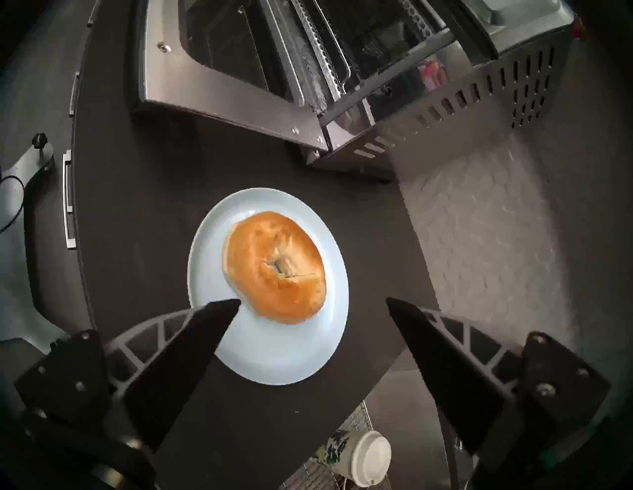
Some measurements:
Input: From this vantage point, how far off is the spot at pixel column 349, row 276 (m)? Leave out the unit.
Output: 0.331
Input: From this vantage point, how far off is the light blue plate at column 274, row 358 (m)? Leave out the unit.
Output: 0.209
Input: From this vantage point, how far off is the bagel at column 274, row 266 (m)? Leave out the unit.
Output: 0.204
